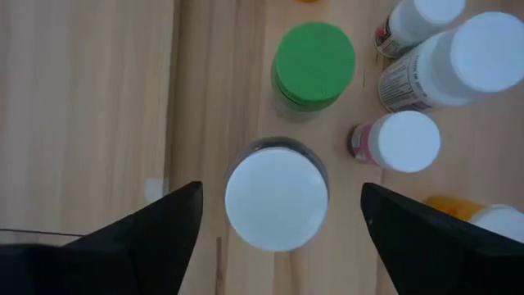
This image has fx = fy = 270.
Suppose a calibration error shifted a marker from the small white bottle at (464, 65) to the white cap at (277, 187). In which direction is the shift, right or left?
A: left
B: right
A
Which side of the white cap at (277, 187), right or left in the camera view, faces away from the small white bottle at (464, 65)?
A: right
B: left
B
